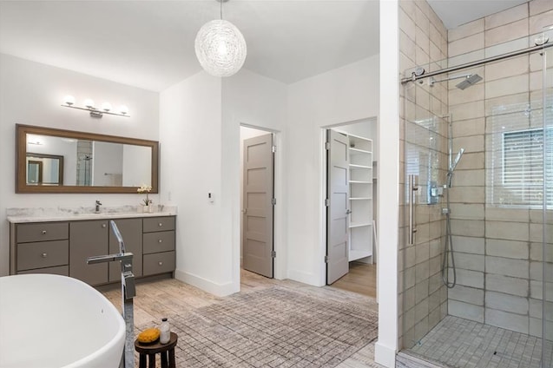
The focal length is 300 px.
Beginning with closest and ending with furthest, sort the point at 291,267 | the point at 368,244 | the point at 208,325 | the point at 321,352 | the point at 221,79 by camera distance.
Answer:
the point at 321,352 → the point at 208,325 → the point at 221,79 → the point at 291,267 → the point at 368,244

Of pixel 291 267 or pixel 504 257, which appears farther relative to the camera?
pixel 291 267

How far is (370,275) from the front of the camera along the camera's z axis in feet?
14.2

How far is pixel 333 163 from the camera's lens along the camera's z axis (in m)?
4.04

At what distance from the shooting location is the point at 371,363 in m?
2.08

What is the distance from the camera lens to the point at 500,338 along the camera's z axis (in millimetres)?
2346

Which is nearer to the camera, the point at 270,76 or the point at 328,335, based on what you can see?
the point at 328,335

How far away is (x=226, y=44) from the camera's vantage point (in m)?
2.24

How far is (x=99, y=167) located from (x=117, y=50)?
5.20 feet

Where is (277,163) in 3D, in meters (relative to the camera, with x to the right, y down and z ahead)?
(0.01, -0.28, 4.20)

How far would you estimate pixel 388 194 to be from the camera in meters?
2.12

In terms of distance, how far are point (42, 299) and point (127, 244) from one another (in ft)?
5.89

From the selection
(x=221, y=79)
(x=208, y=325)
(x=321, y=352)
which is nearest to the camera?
(x=321, y=352)

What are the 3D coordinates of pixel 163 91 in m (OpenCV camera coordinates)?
(-1.71, -1.40, 4.55)

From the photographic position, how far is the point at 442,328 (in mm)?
2451

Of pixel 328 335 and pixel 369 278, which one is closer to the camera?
pixel 328 335

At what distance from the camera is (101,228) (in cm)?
353

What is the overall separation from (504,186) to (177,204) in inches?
146

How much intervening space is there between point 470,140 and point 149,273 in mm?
3923

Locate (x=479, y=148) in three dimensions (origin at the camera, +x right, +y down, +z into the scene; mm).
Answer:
(1776, -307, 2632)

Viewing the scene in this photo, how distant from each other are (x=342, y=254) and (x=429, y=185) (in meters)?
2.11

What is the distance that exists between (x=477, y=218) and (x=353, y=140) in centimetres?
271

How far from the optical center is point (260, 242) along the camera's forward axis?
14.2 ft
